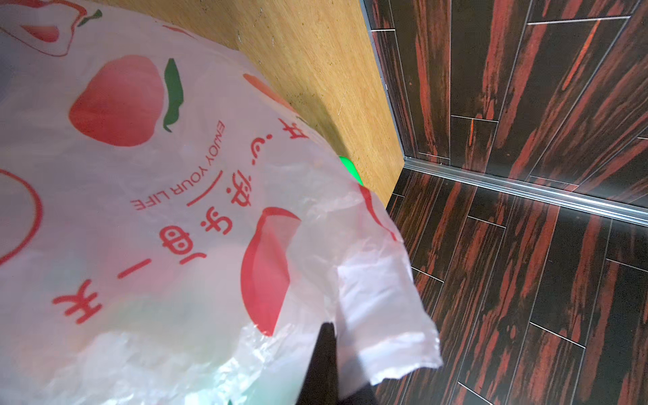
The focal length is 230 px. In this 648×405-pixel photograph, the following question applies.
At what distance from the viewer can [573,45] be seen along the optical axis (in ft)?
1.146

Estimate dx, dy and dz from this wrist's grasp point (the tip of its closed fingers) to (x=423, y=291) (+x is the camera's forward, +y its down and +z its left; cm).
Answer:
(64.8, 20.8, -29.3)

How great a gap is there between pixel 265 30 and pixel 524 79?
0.465 m

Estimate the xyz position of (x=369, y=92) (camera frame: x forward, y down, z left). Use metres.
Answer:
(0.531, -0.248, -0.082)

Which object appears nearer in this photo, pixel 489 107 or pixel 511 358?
pixel 489 107

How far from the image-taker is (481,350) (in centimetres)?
63.5

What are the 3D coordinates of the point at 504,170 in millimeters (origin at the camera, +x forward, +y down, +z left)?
(700, -103, -524)

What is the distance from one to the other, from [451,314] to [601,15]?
2.200 feet

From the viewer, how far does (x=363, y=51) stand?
0.471m

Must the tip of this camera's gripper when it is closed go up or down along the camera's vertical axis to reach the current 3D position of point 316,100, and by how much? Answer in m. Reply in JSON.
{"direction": "up", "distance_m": 0.225}

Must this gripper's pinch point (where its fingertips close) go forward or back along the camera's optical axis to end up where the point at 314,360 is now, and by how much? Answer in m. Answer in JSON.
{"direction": "back", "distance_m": 0.023}

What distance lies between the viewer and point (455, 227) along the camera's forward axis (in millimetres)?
772

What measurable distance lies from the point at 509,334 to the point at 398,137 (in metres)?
0.626

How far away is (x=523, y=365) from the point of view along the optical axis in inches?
23.31

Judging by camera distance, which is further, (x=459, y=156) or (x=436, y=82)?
(x=459, y=156)

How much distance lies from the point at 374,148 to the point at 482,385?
666mm

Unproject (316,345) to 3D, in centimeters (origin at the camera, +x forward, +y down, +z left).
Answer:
(7.9, 4.5, 0.6)

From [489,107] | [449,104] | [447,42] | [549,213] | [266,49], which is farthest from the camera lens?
[549,213]

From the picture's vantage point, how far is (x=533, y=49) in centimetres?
37.8

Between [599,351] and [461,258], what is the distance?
0.344 meters

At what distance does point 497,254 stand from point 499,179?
9.00 inches

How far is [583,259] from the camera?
0.619 m

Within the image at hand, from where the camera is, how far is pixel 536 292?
2.072 feet

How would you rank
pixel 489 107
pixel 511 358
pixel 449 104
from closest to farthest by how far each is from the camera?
1. pixel 489 107
2. pixel 449 104
3. pixel 511 358

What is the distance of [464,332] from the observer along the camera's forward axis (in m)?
0.664

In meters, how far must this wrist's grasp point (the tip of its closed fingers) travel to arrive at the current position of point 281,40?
0.353

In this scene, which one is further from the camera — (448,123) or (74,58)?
(448,123)
